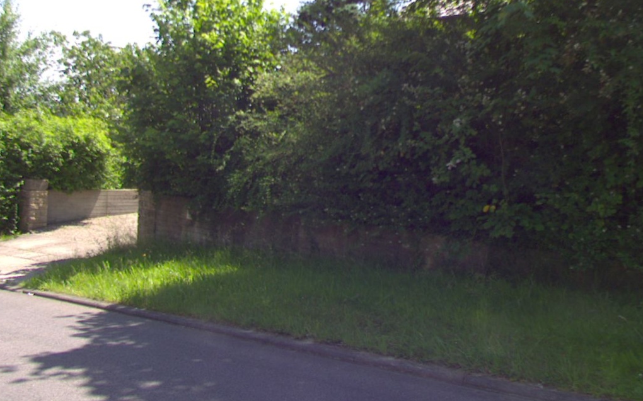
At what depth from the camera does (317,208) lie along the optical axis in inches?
385

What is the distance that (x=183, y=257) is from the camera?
10067 mm

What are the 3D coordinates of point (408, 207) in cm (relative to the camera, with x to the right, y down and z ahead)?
(116, 9, 860)

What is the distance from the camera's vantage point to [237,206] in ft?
33.7

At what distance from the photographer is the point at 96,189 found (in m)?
17.6

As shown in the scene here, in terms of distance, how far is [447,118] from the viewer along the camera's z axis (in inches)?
300

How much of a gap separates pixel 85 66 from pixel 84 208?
26.9 feet

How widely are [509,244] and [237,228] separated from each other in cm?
470

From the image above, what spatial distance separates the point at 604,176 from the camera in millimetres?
7274

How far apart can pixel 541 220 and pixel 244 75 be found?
532 cm

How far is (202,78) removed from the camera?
10.7m

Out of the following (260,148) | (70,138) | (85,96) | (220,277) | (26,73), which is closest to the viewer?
(220,277)

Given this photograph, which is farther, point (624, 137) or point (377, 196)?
point (377, 196)

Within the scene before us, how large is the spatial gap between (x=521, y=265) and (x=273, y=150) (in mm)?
3612

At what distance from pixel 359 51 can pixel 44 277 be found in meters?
5.98

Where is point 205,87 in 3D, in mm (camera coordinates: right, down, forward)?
(-2011, -1908, 10747)

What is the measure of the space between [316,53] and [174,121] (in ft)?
9.36

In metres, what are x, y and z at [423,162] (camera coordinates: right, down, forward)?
(1.32, -0.48, 8.25)

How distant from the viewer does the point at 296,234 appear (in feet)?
32.6

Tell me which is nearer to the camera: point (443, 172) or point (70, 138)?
point (443, 172)

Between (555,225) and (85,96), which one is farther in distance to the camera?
(85,96)

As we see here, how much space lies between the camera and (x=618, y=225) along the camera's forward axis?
7.20 m

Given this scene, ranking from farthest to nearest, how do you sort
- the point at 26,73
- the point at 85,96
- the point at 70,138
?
the point at 85,96, the point at 26,73, the point at 70,138
